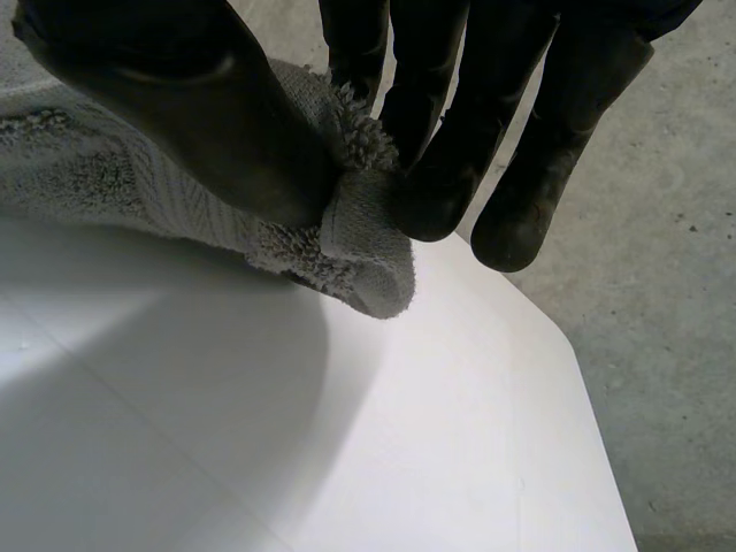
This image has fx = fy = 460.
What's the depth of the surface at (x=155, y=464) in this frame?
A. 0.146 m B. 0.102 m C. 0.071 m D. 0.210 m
A
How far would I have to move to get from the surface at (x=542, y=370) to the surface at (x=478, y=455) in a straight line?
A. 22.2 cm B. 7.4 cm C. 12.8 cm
A
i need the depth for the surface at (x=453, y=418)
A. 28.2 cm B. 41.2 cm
A
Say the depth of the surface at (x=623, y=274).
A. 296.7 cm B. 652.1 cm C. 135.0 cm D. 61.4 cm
D
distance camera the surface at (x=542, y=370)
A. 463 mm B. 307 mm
A
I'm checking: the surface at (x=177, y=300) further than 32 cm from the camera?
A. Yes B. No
B
